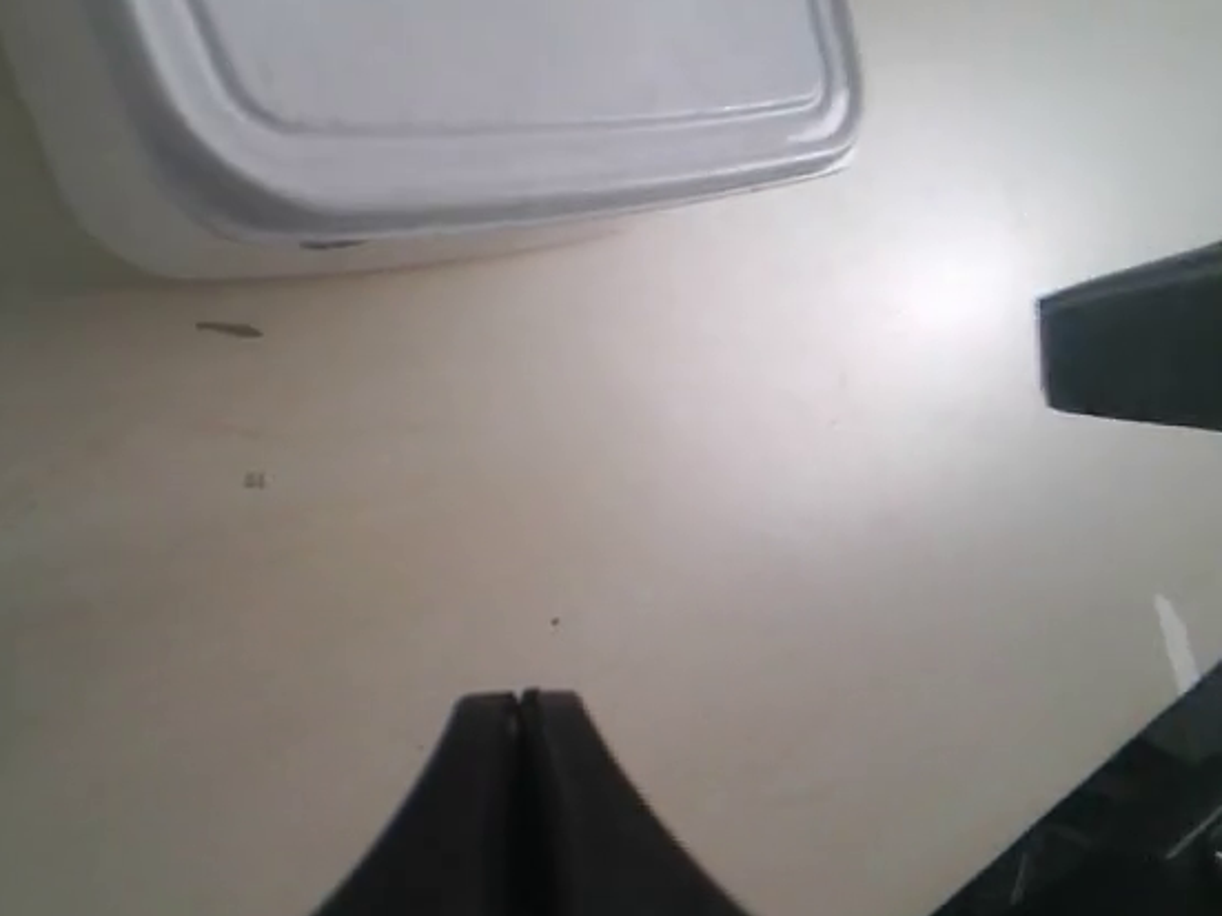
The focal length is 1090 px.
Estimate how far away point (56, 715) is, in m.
0.199
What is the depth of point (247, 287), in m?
0.232
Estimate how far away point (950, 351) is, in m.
0.389
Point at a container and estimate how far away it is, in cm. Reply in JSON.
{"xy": [469, 112], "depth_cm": 19.4}
